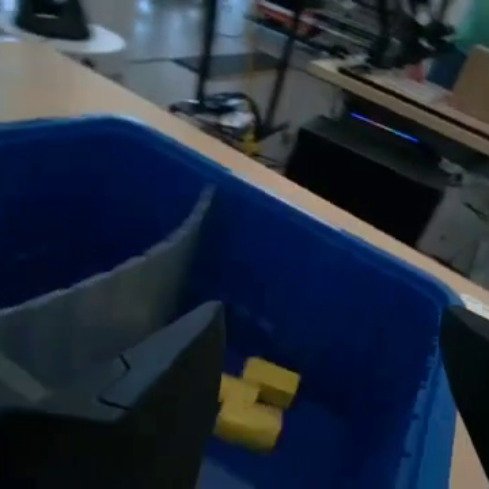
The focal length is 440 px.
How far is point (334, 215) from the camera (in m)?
0.878
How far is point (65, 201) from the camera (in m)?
0.448
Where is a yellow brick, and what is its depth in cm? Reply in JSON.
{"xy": [249, 425], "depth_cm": 40.3}
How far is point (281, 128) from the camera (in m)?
2.488
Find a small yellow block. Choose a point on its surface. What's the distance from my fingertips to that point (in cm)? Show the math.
Where the fingertips would meet: at (333, 321), depth ≈ 10.9 cm
Small yellow block: at (276, 381), depth ≈ 44.2 cm
Ahead = object depth − fingertip depth = 44.2 − 10.9 = 33.3 cm
Right of the fingertips ≈ -2.4 cm
Down from the fingertips ≈ 11.6 cm
Straight-line distance = √(ahead² + right² + down²) = √(33.3² + (-2.4)² + 11.6²) = 35.3 cm
